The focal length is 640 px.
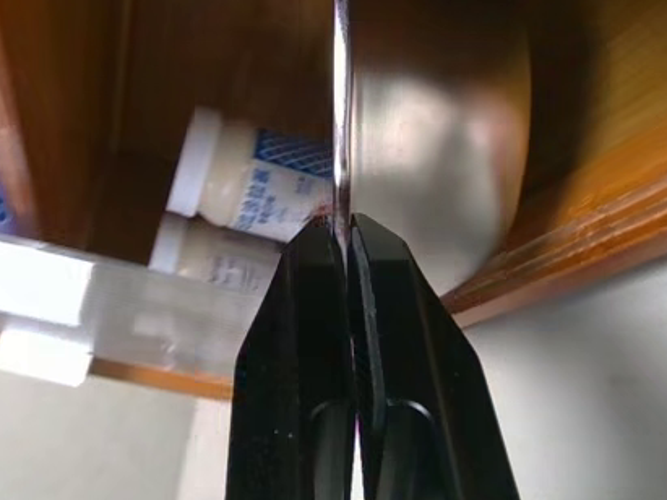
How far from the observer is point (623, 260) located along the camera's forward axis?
16.0 cm

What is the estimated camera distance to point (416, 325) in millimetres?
82

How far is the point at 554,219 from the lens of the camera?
0.608ft

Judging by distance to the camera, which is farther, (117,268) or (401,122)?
(117,268)

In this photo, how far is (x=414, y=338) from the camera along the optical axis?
8.1 cm

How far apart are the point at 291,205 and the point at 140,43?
133 millimetres

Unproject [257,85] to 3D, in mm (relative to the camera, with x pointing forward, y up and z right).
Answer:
(361, 95, -44)

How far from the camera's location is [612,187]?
0.17m

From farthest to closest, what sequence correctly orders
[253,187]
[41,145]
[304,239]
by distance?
[253,187], [41,145], [304,239]

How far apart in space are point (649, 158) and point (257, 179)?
17.9cm

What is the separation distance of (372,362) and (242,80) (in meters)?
0.31

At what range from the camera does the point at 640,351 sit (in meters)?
0.15

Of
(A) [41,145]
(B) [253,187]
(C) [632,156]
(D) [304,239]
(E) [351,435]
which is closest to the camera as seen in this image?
(E) [351,435]

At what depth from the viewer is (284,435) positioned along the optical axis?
0.233 ft

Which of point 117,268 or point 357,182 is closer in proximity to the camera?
point 357,182

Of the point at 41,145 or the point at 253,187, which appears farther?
the point at 253,187

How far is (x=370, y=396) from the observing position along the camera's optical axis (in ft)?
0.25

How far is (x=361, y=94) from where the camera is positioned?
0.12 metres

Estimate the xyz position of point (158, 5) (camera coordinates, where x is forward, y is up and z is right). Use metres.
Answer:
(0.313, 0.125, -0.089)

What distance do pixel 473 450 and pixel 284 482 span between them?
20 mm

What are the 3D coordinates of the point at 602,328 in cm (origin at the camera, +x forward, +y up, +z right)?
(16.7, -1.9, 6.7)
